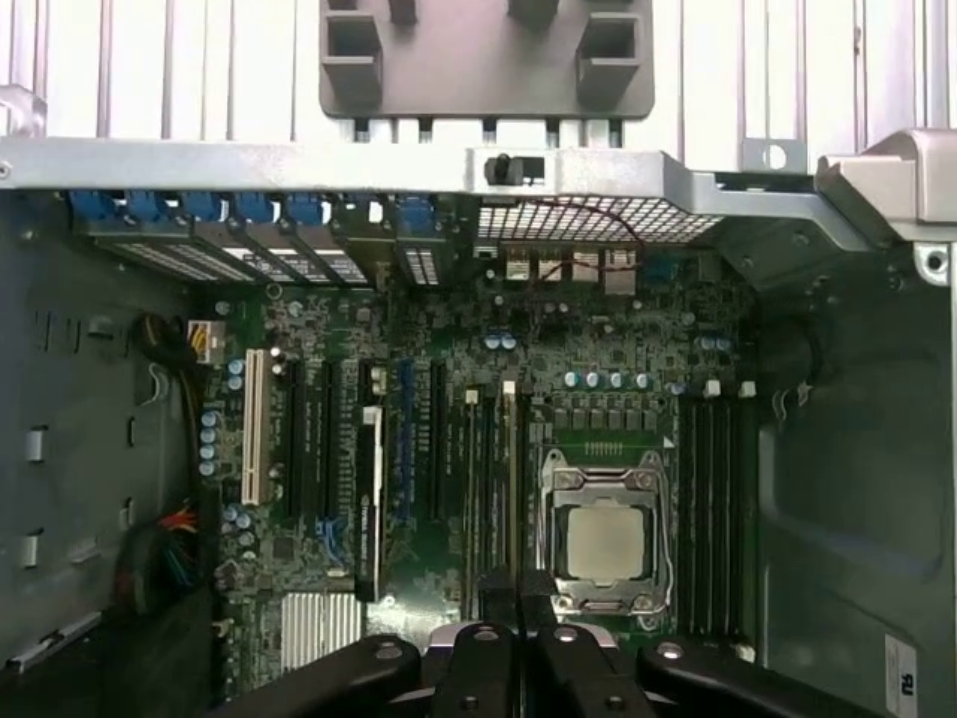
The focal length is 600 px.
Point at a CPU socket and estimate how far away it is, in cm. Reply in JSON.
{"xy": [603, 516], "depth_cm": 33.4}
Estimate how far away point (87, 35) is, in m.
0.365
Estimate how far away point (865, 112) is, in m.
0.375
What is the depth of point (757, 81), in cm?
37.5
